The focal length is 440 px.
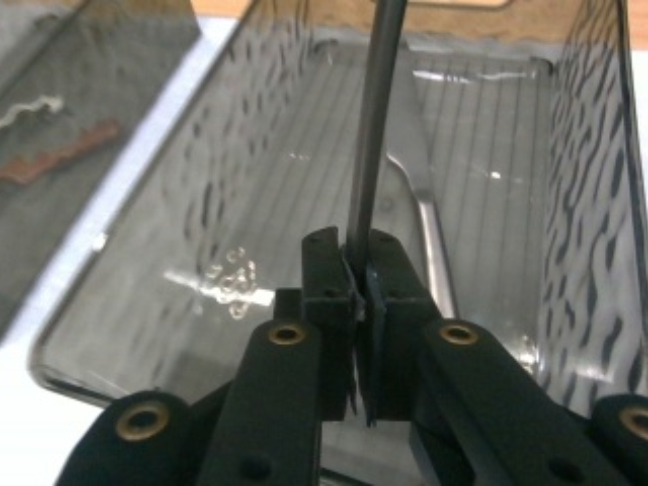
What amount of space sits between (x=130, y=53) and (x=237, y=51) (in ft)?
0.313

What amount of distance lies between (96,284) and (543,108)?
0.241 meters

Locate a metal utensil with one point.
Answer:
(375, 100)

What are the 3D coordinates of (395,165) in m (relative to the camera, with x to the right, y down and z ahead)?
(0.038, -0.042, 0.237)

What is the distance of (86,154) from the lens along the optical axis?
0.232 metres

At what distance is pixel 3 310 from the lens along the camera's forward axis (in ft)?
0.660

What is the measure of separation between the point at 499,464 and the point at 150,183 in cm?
13.8

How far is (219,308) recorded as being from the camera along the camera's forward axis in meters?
0.201

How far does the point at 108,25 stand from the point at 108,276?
0.161 m

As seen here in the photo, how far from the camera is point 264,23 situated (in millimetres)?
214

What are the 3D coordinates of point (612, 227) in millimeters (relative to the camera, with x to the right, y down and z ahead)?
(90, -5, 140)

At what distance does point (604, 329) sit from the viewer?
132mm

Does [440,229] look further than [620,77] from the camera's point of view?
Yes

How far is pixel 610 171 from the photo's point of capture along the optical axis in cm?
15.0

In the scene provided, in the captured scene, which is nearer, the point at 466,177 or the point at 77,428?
the point at 77,428

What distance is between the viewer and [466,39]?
0.274 meters

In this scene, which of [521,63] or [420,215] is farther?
[521,63]

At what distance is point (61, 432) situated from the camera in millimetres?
180
